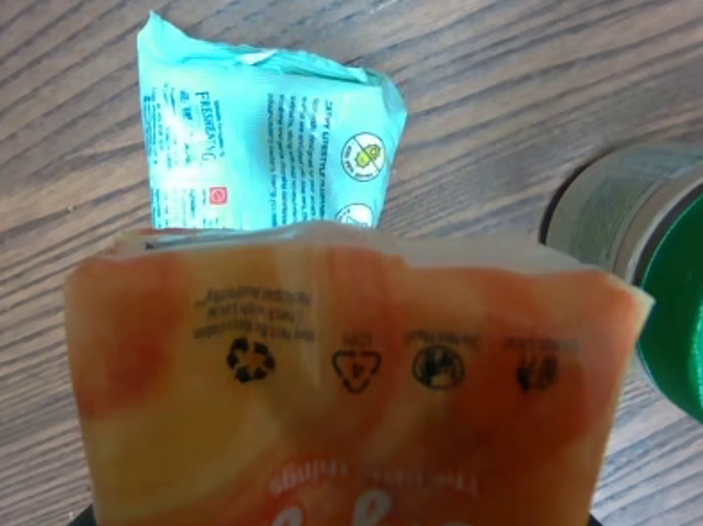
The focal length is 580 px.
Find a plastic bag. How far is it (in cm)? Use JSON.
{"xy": [347, 382], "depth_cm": 6.5}
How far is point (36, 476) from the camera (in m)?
0.218
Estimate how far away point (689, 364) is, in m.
0.118
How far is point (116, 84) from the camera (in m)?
0.182
